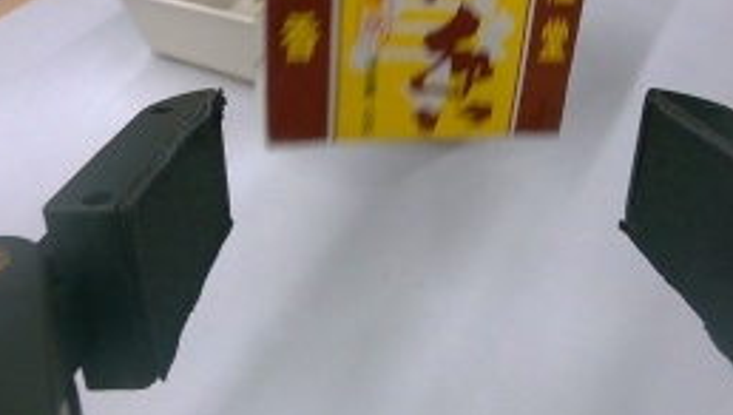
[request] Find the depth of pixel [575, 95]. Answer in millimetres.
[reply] About 296 mm.
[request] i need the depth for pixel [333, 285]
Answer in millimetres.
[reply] I'd estimate 239 mm.
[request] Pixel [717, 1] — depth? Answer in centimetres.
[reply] Estimated at 33.6 cm.
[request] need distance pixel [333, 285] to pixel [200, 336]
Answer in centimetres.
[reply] 5.2 cm
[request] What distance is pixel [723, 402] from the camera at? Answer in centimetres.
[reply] 19.0 cm.
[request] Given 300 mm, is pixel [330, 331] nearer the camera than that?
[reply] yes
